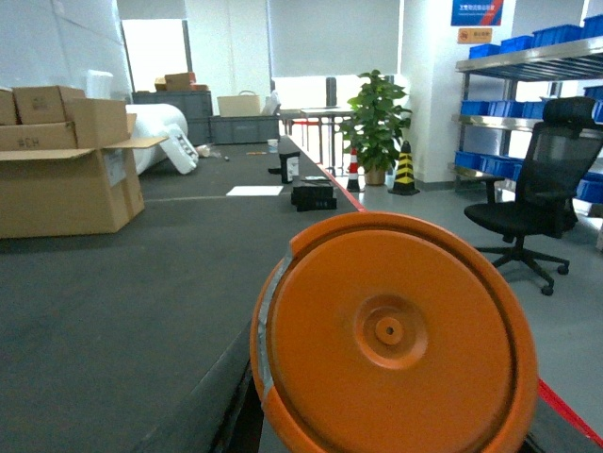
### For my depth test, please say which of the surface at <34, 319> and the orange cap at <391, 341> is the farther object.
surface at <34, 319>

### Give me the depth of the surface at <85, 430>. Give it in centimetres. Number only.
45.8

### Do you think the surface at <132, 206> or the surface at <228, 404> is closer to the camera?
surface at <228, 404>

